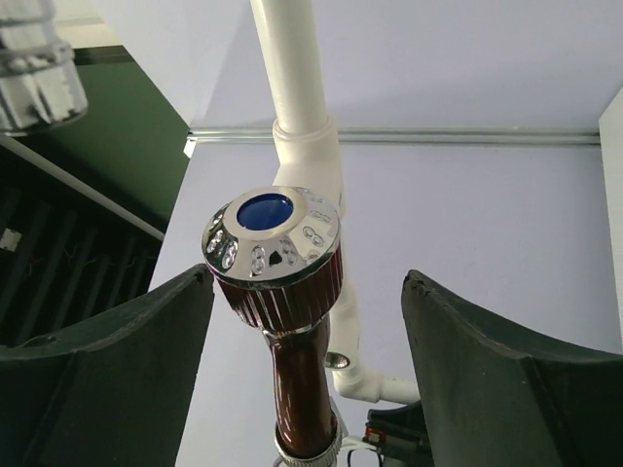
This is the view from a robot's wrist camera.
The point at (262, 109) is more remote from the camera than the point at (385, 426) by 0.513 m.
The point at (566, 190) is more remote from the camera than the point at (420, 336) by 0.617 m.
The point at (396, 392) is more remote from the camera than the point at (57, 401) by 0.322 m.
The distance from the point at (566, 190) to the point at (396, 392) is 0.604 m.
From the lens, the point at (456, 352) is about 0.098 m away.
